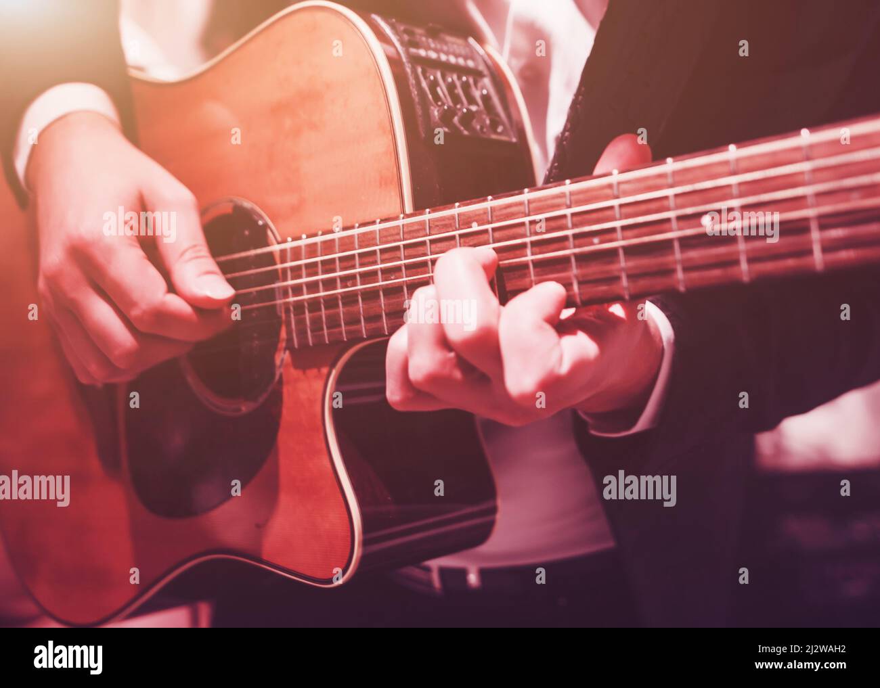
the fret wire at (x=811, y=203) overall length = 4.6 centimetres
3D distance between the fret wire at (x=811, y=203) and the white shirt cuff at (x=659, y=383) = 11.3 centimetres
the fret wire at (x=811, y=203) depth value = 25.7 centimetres
